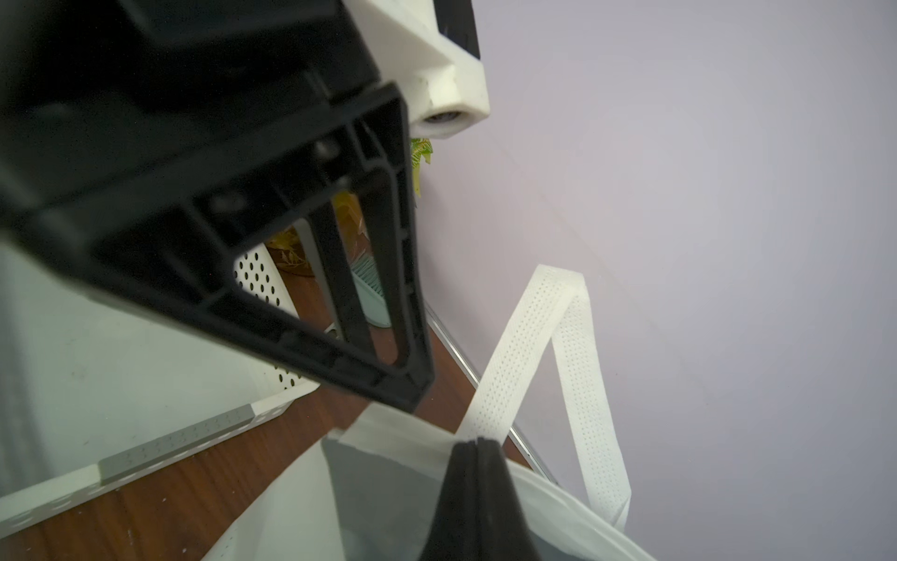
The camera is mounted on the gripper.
left or right of the gripper, the white basket near column 123, row 394?
left

If we only count the gripper's forward direction, how far is the white basket near column 123, row 394 from the fingertips, in cm?
14.3

